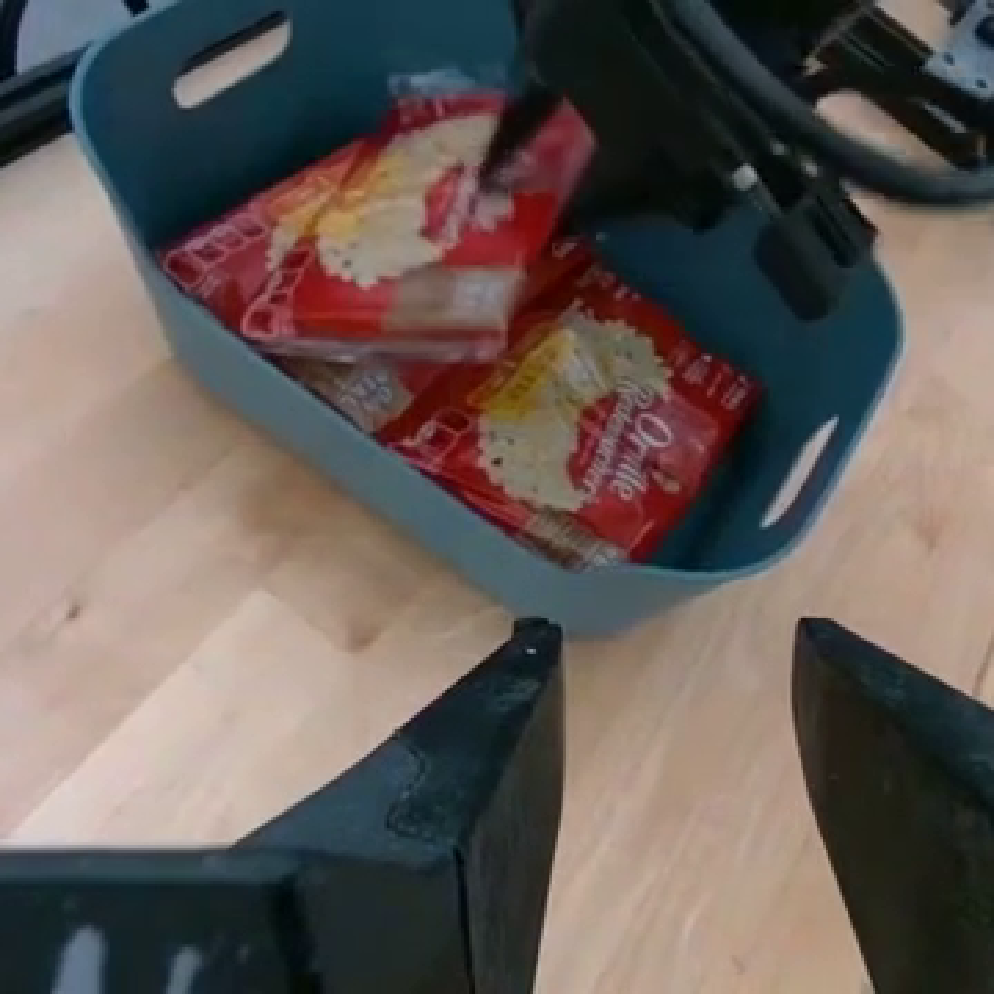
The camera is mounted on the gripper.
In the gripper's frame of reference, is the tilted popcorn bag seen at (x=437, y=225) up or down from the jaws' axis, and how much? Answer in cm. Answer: Up 4.1 centimeters.
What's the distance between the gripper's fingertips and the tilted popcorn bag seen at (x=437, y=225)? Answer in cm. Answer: 25.3 centimeters.
